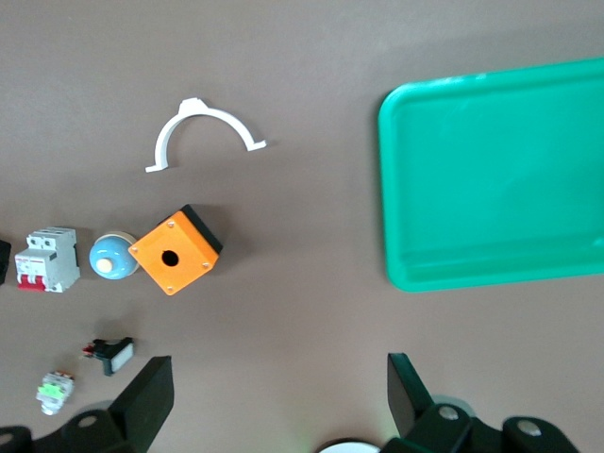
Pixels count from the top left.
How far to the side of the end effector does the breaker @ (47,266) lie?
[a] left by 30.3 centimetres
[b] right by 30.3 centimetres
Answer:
a
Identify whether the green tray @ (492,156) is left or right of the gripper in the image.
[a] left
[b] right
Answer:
b
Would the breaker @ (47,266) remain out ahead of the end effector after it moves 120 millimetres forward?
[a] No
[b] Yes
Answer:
b
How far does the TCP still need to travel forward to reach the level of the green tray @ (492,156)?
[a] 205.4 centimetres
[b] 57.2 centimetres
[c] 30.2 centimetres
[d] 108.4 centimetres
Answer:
c
